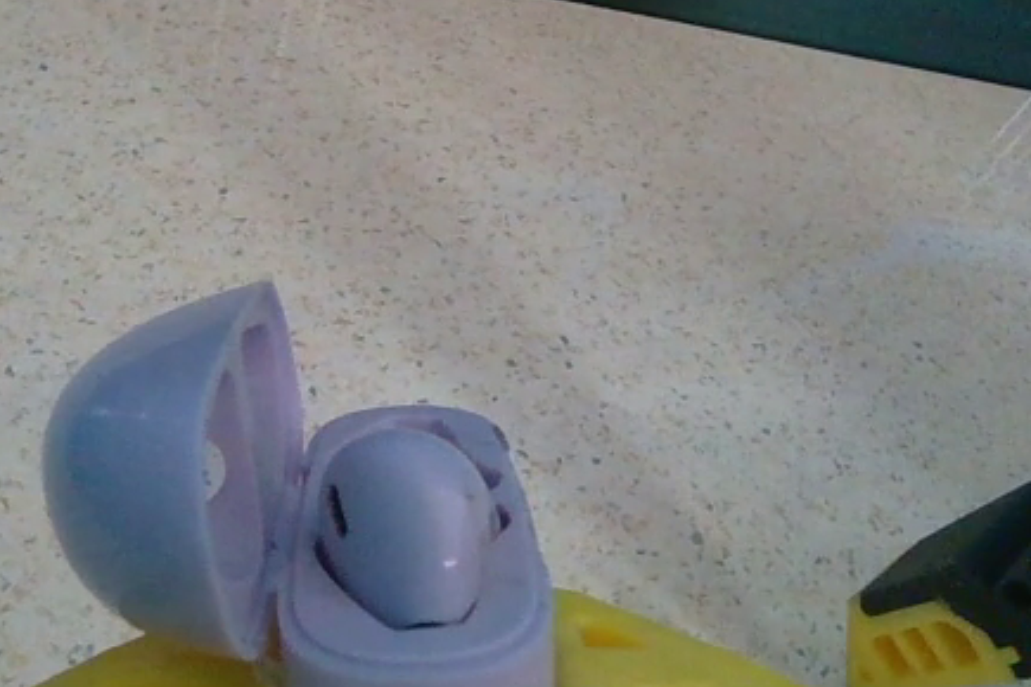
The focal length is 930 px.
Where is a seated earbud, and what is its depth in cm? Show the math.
Location: (406, 505)
Edges: (408, 429), (408, 626)
Apparent size = 626 - 429 = 197 px
Actual size ≈ 1.4 cm
Depth = focal length × actual size / apparent size = 930 × 1.4 / 197 = 6.6 cm
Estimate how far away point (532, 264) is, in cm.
36.4
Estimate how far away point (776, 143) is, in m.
0.485
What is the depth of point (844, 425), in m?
0.346
